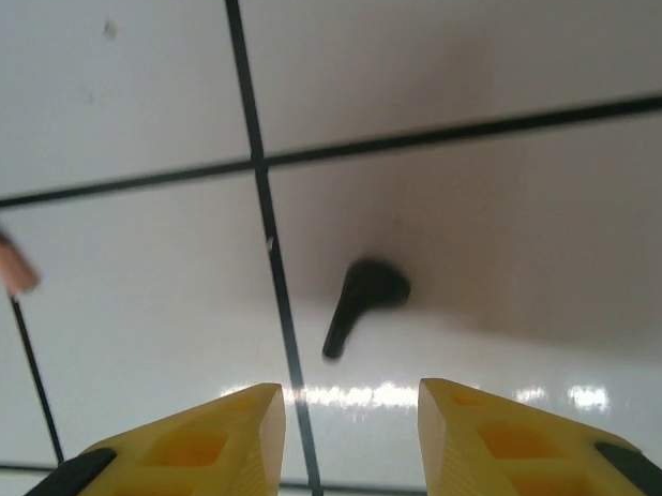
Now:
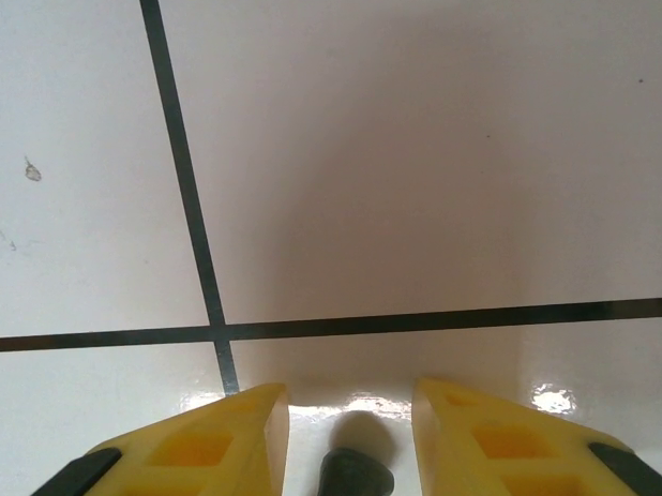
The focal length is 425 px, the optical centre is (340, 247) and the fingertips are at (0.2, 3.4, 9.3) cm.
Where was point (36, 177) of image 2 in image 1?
[112, 37]
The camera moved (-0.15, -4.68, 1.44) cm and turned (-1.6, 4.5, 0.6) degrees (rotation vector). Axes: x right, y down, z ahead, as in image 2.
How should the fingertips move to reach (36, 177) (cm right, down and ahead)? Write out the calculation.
In image 1: (112, 37)
Lens distortion: small
Corrected for the turn = (112, 37) rotated by (1.6, -4.5, -0.6) degrees = (61, 14)
Shift in y = 14 − 177 = -163 px
Pixels from centre = 14 − 247 = -233 px
Depth = (focal length × move down − pixels from centre × move ahead) ÷ shift = (425 × (-4.68) − (-233) × 1.44) ÷ (-163) = (-1989 − (-335.52)) ÷ (-163) = -1653.48 ÷ (-163) = 10.1 cm
Right of the camera = (x − centre x) × depth ÷ focal length = (36 − 340) × 10.1 ÷ 425 = -7.2 cm
Down from the camera = (y − centre y) × depth ÷ focal length = (177 − 247) × 10.1 ÷ 425 = -1.7 cm
From the fingertips = (right, down, depth) − fingertips = (-7.2, -1.7, 10.1) − (0.2, 3.4, 9.3) = (-7.4, -5.1, 0.8) cm
Between the fingers? no
